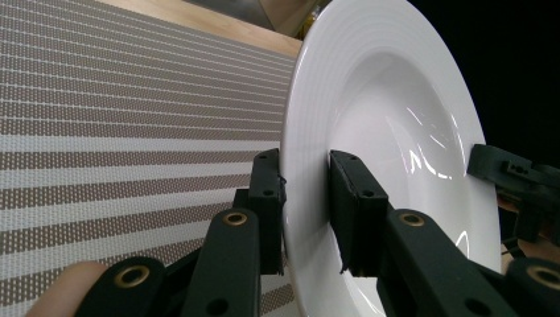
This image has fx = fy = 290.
closer to viewer the spot at (35, 225) vs the spot at (460, 98): the spot at (35, 225)
the spot at (354, 93) depth estimate: 6.3 inches
measured distance the spot at (239, 124) to the spot at (35, 225): 6.4 inches
the spot at (68, 260) vs the spot at (239, 124) farther: the spot at (239, 124)
depth reading for the spot at (56, 17): 8.5 inches
the spot at (440, 237) observed depth: 2.5 inches
